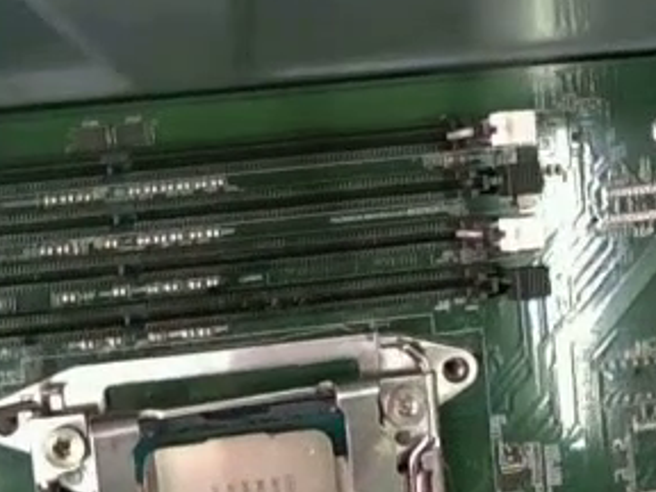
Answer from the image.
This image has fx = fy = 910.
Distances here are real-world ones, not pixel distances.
The direct distance between the spot at pixel column 627, row 169 and the spot at pixel column 158, row 413 works out to 112 mm.
In camera coordinates, the spot at pixel column 627, row 169 has a depth of 196 mm.
The spot at pixel column 14, row 146 is at a depth of 183 mm.
The estimated depth of the spot at pixel column 604, row 92 from the camera is 195 mm.
The spot at pixel column 609, row 192 appears at a camera distance of 196 mm.
From where the picture was taken, the spot at pixel column 588, row 210 is about 196 mm away.
The spot at pixel column 158, row 413 lies at roughly 183 mm from the camera.
